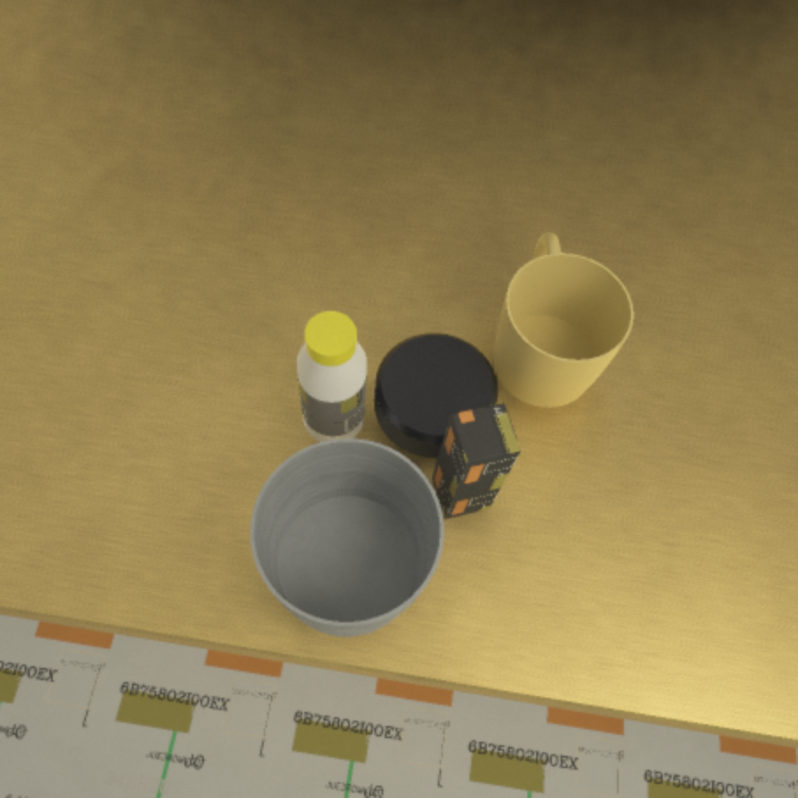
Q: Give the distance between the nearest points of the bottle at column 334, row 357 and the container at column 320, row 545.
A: 33 millimeters
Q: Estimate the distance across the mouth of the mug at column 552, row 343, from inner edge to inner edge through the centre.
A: 81 millimeters
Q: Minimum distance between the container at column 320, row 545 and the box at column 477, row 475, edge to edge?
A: 18 millimeters
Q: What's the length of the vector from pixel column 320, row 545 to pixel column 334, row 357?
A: 133 millimeters
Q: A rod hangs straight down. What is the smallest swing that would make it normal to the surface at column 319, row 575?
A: 0°
